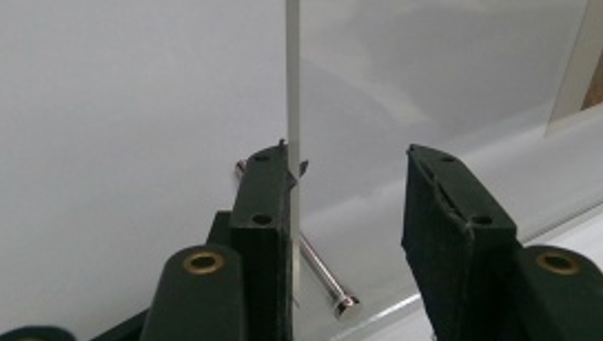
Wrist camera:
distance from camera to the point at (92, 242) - 0.149 meters
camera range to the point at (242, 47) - 0.211 meters
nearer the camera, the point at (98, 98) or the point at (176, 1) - the point at (98, 98)
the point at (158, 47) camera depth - 0.204 meters
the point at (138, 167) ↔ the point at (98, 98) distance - 0.037 meters
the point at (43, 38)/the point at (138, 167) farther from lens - the point at (43, 38)
